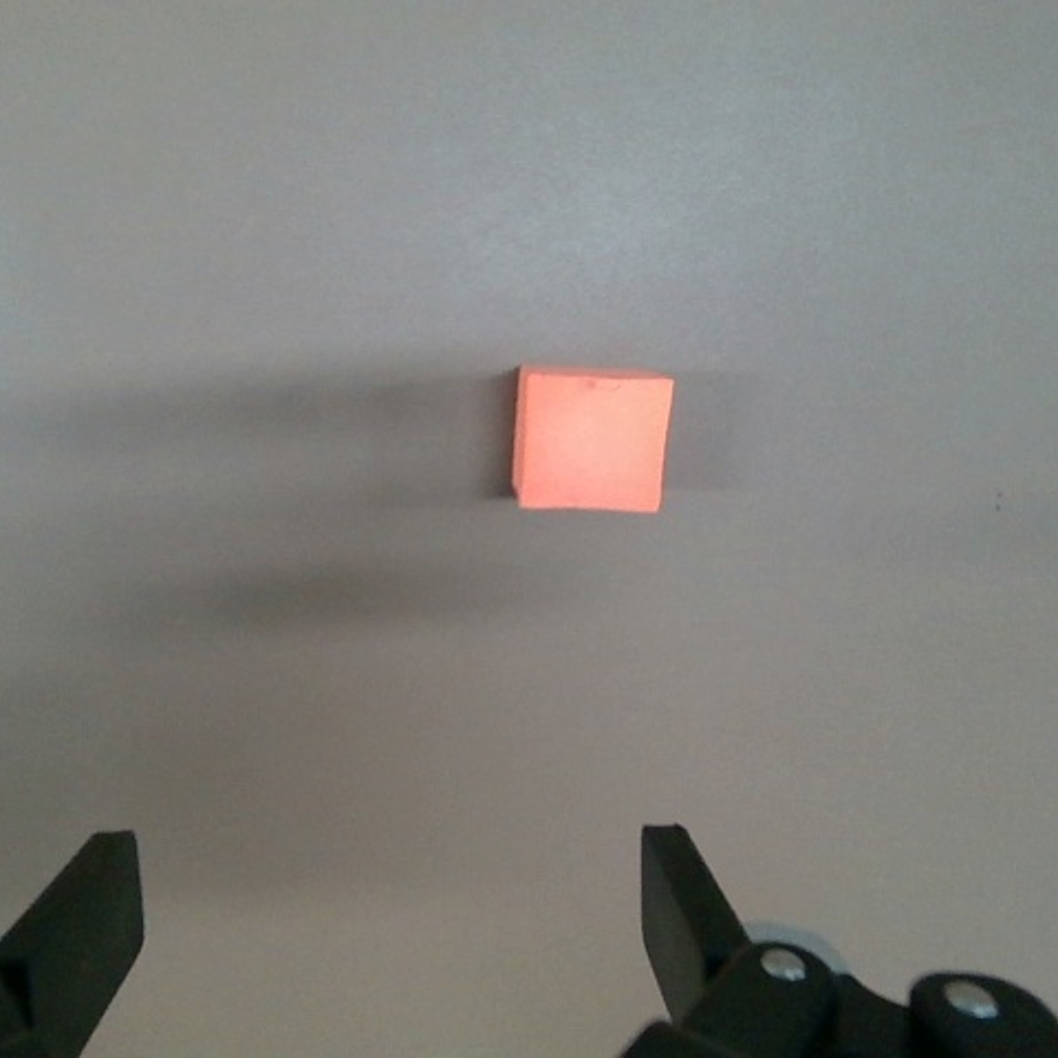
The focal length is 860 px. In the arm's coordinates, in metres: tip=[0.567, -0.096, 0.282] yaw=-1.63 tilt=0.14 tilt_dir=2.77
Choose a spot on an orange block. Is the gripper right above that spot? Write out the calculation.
Orange block: pixel (591, 424)
Going straight down, the gripper lands at: (444, 514)
Offset right in the picture ≈ 0.067 m
Offset up in the picture ≈ 0.052 m
Picture right, in the arm's axes = (cos(yaw), sin(yaw)) = (cos(-1.63), sin(-1.63)) = (-0.059, -0.998)
Picture up, in the arm's axes = (-sin(yaw), cos(yaw)) = (0.998, -0.059)
Move = offset right × picture right + offset up × picture up = 0.067 × (-0.059, -0.998) + 0.052 × (0.998, -0.059) = (0.048, -0.070) m
Goal = tip + move = (0.567, -0.096) + (0.048, -0.070) = (0.615, -0.166) m
Length of the move = √(0.048² + (-0.070)²) = 0.085 m
Lined up (within 0.02 m)? 0.085 ≥ 0.02, so no
